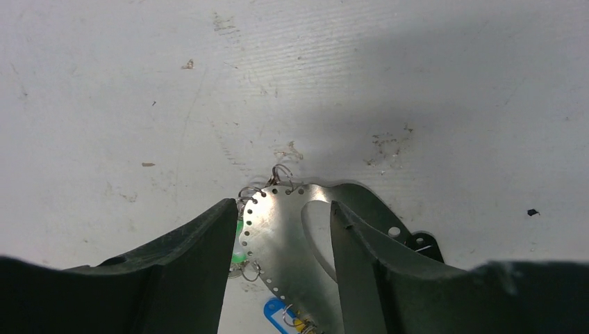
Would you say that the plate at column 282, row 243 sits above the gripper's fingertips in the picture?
no
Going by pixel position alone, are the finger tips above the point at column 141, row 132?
no
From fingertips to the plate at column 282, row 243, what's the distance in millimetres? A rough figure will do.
~107 millimetres
